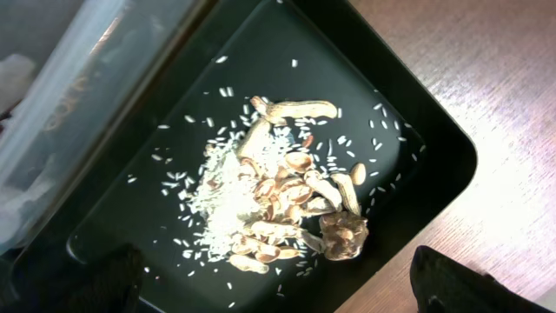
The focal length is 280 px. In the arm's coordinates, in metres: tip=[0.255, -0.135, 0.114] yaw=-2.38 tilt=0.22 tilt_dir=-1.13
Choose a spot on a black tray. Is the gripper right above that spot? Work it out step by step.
Black tray: pixel (265, 33)
Where the gripper would land: (265, 168)
Error right in the picture ≈ 0.000 m
Error up in the picture ≈ 0.094 m
Picture right, in the arm's axes = (cos(yaw), sin(yaw)) = (cos(-2.38), sin(-2.38)) = (-0.724, -0.690)
Picture up, in the arm's axes = (-sin(yaw), cos(yaw)) = (0.690, -0.724)
Move = error right × picture right + error up × picture up = 0.000 × (-0.724, -0.690) + 0.094 × (0.690, -0.724) = (0.065, -0.068) m
New position = tip + move = (0.255, -0.135) + (0.065, -0.068) = (0.320, -0.203) m
Distance to move = √(0.065² + (-0.068)²) = 0.094 m
Lined up (within 0.02 m)? 0.094 ≥ 0.02, so no
